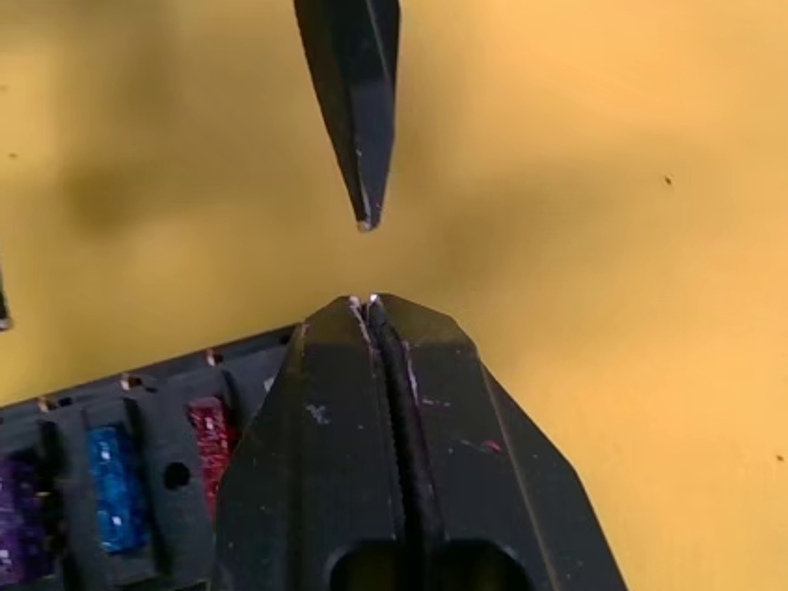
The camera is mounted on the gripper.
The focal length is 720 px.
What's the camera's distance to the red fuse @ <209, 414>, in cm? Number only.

13.3

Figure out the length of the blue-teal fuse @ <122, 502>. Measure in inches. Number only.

0.9

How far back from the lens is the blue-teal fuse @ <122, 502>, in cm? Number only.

12.5

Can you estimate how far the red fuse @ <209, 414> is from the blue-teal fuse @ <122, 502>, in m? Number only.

0.022

